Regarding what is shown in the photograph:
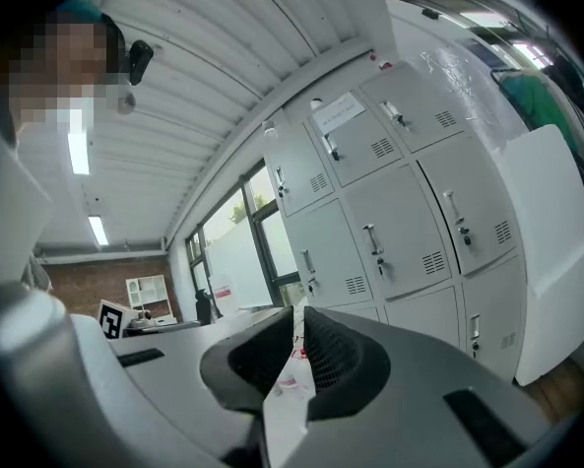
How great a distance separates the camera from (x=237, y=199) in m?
2.20

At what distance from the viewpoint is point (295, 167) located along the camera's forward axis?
68.0 centimetres

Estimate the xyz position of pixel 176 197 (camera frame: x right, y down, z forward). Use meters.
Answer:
(-2.096, -0.667, 2.317)

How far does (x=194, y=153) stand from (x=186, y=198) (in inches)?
40.20

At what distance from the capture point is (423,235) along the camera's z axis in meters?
0.39

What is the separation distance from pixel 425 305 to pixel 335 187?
563 millimetres

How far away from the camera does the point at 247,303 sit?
2.12 meters

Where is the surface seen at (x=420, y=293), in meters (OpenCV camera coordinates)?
(0.440, 0.204, 0.393)

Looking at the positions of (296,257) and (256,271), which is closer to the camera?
(296,257)

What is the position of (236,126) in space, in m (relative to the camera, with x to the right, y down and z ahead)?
(-0.667, -1.280, 1.516)

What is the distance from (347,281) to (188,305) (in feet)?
12.97

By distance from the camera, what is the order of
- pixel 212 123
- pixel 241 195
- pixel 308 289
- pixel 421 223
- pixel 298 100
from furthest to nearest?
1. pixel 241 195
2. pixel 212 123
3. pixel 298 100
4. pixel 308 289
5. pixel 421 223

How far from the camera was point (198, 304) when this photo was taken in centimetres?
214.6

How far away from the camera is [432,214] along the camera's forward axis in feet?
1.23

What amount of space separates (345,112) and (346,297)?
793 mm

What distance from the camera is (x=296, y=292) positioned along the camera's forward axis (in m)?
1.67

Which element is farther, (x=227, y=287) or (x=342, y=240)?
(x=227, y=287)

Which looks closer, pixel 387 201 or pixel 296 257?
pixel 387 201

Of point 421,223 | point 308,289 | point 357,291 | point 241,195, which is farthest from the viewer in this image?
point 241,195

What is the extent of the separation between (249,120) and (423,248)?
186.9cm

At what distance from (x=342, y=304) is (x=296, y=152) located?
0.73 meters

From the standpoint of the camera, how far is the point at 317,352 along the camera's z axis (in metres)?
0.09

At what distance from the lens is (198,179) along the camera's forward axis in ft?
6.78
